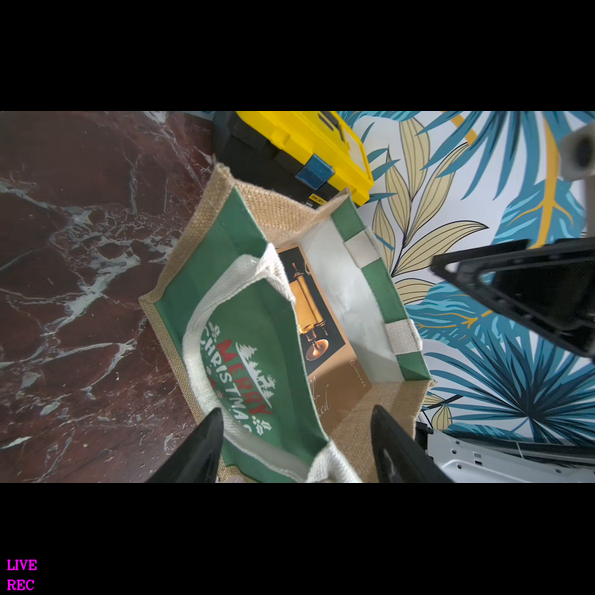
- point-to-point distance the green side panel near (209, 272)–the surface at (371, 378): 251 mm
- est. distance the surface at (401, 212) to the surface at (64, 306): 666 mm
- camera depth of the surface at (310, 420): 130 mm
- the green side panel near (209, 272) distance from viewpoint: 178 mm
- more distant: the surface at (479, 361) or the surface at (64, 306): the surface at (479, 361)
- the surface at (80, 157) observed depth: 278 mm
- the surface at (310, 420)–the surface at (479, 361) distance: 635 mm
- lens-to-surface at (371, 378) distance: 297 mm
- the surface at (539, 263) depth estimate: 128 mm
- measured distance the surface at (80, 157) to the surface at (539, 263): 491 mm
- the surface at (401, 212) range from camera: 558 mm
